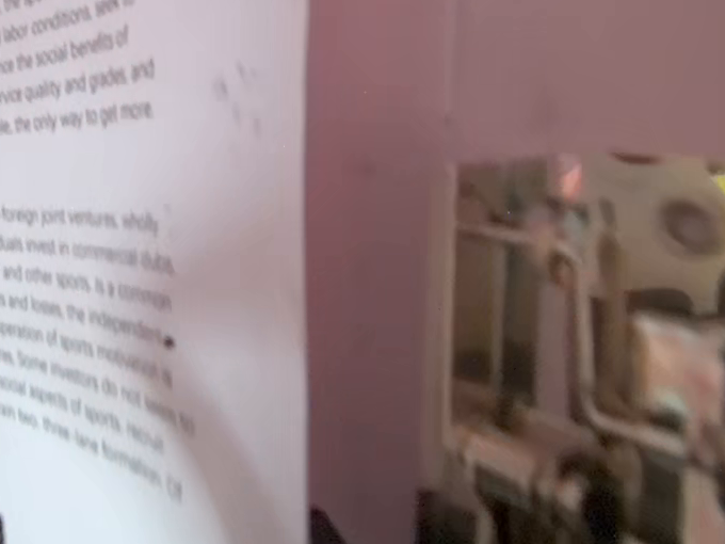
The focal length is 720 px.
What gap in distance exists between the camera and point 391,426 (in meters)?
0.108

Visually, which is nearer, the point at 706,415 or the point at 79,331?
the point at 706,415

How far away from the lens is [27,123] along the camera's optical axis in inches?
4.75

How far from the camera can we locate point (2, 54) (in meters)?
0.121

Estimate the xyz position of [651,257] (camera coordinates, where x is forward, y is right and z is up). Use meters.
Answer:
(0.091, 0.029, 0.002)

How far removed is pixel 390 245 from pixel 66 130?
0.059 metres

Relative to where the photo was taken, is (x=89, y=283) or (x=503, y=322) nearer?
(x=503, y=322)

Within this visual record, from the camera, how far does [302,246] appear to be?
0.352ft

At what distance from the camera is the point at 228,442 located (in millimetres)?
119

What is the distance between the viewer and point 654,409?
0.094m

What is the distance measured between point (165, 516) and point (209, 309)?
0.037m

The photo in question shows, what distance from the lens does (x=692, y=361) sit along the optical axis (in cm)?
9.2

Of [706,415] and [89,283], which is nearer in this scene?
[706,415]

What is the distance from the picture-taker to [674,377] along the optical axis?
93 millimetres

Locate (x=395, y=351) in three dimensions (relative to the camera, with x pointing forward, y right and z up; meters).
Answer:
(0.105, 0.003, -0.010)

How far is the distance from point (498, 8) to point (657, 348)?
39 mm

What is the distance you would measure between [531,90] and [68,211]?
0.076 m

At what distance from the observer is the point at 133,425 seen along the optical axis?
12.6 centimetres

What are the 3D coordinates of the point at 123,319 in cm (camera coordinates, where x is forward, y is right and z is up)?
(12.1, -4.1, -0.8)

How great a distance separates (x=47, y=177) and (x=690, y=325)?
95 millimetres

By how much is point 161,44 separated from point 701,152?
2.69 inches
